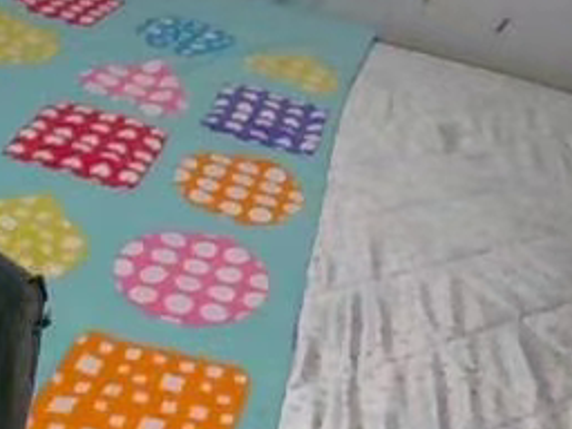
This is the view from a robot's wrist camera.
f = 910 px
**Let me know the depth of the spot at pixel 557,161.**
111.3 centimetres

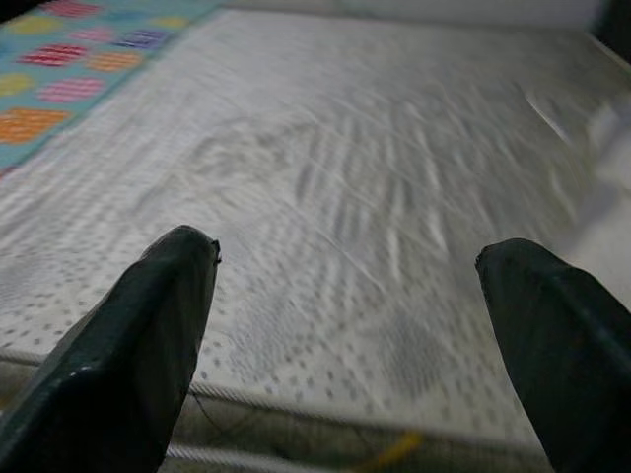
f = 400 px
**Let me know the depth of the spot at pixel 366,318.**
43.9 centimetres

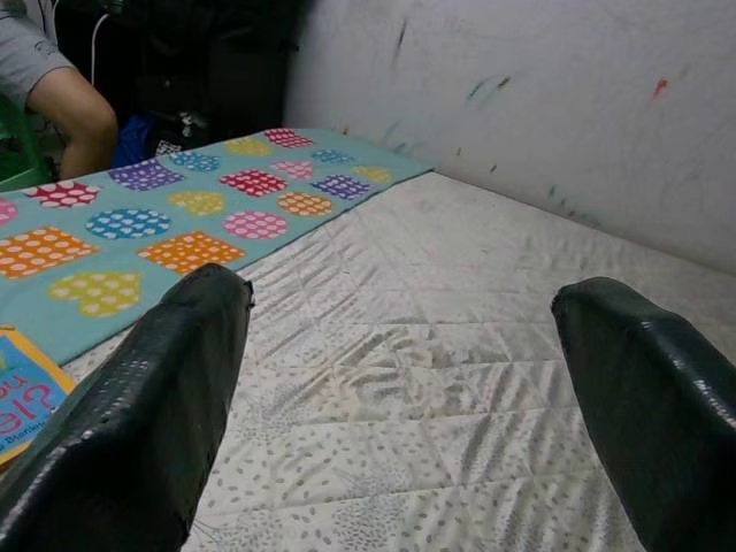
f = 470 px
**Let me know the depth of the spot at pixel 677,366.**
6.7 centimetres

